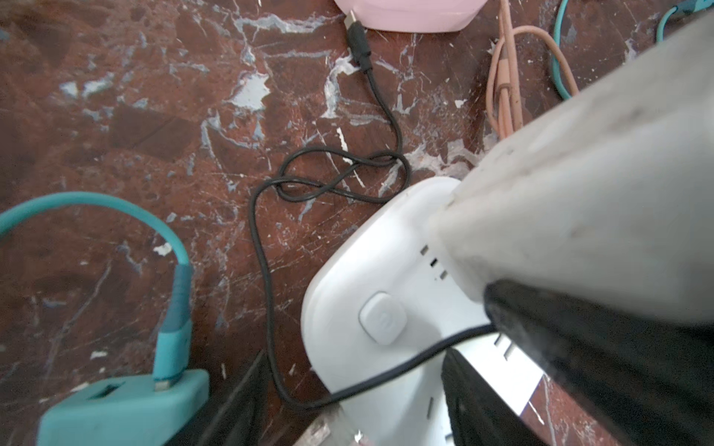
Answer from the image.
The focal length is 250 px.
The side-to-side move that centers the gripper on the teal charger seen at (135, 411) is 0.07 m left.
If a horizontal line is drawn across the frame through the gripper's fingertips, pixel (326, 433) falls below it.
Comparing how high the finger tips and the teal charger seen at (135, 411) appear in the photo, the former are higher.
